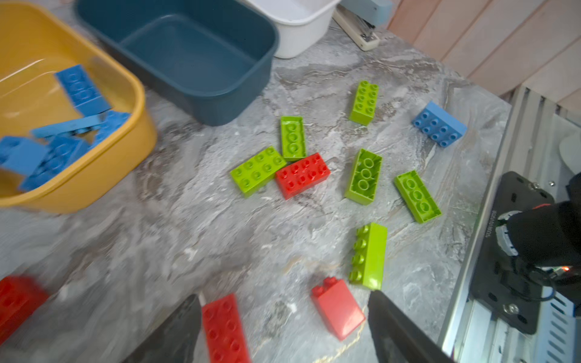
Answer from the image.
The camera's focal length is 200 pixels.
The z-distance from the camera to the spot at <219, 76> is 31.5 centimetres.
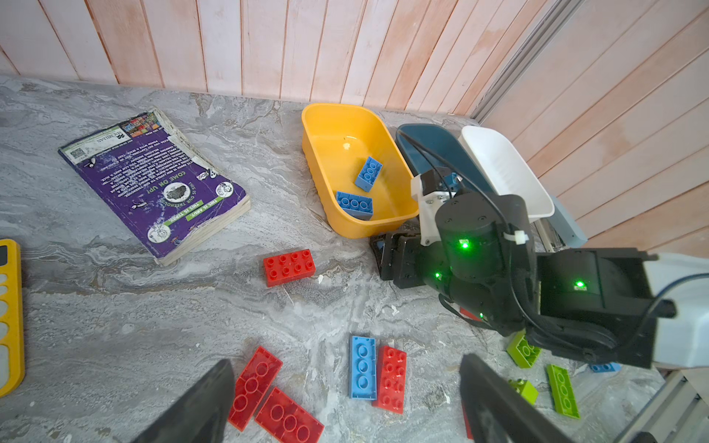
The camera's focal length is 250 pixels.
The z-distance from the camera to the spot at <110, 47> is 39.7 centimetres.
